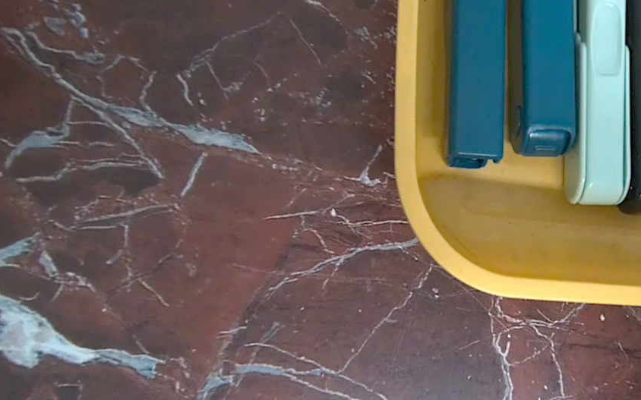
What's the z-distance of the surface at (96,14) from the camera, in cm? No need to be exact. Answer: 28 cm
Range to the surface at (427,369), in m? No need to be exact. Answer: 0.26 m
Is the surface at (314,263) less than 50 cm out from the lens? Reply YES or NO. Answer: YES
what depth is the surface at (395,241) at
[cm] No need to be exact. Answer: 26 cm
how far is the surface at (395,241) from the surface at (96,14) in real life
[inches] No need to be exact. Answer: 7 in
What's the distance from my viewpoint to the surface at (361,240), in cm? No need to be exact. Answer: 27 cm
